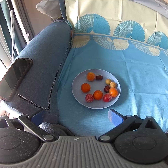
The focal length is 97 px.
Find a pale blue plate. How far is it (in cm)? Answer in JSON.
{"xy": [77, 90], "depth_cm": 38.2}
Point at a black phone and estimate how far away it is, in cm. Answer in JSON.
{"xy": [13, 79], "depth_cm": 24.4}
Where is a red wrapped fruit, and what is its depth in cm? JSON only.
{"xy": [89, 98], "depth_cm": 34.4}
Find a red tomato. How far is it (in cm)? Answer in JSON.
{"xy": [107, 98], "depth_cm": 33.8}
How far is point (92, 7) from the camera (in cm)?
48.9
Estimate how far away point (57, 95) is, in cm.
38.4
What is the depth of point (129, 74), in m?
0.432
